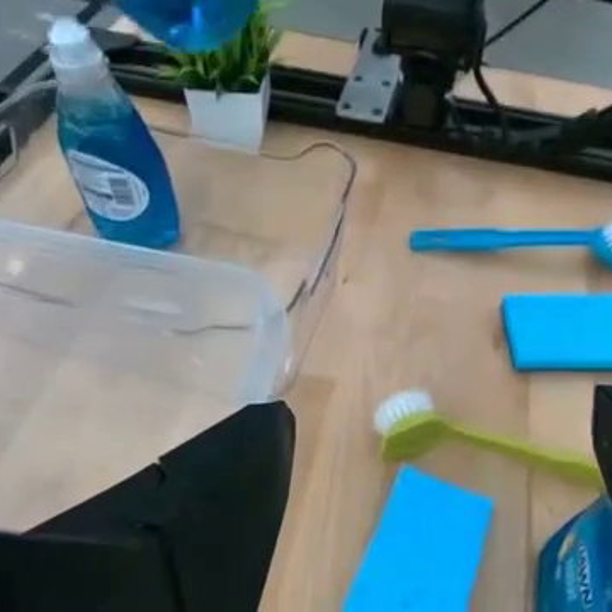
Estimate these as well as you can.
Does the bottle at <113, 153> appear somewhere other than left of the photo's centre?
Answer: no
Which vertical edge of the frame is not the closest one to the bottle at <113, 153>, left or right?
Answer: right
